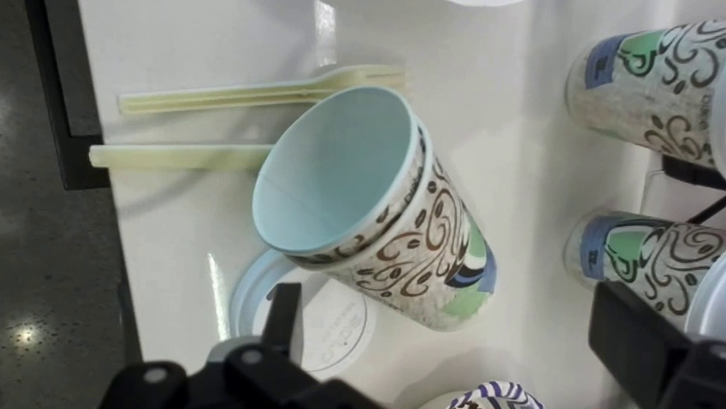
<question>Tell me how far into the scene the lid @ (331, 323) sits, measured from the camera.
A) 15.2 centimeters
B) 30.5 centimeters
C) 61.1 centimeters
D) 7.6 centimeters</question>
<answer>B</answer>
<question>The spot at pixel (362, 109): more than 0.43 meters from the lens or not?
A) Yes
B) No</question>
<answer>B</answer>
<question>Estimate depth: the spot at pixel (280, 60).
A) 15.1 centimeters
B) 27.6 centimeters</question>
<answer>B</answer>
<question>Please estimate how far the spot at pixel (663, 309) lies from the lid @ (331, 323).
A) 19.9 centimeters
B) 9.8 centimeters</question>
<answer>A</answer>
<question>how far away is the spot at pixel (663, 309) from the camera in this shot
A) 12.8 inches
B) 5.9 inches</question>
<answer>A</answer>
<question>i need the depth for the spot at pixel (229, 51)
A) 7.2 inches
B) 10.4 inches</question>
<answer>B</answer>
